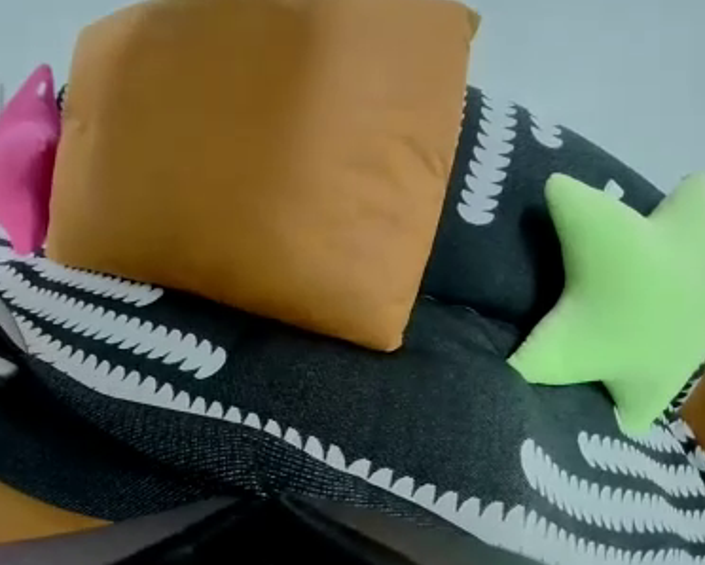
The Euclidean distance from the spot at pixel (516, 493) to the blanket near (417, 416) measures 10.6 cm.
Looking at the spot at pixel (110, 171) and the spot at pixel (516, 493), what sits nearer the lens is the spot at pixel (516, 493).
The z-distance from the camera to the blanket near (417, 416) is 24.7 cm.
